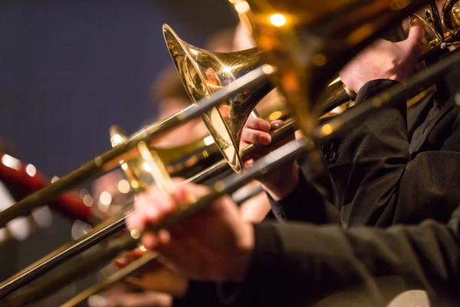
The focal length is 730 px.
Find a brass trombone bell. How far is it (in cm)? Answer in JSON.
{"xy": [212, 80], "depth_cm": 92.2}
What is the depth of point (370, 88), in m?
0.91
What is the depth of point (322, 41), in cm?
74.5
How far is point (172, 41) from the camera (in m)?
0.95
